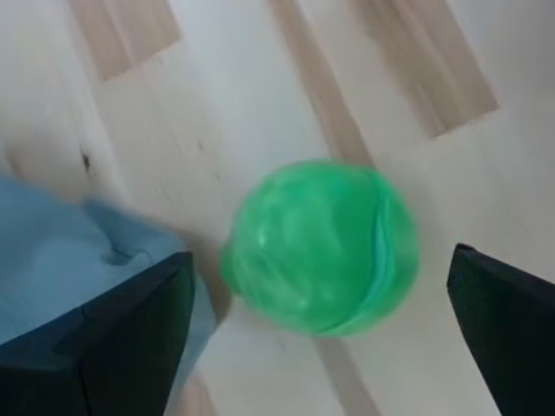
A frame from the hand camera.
the green ball real width (millimetres) = 49
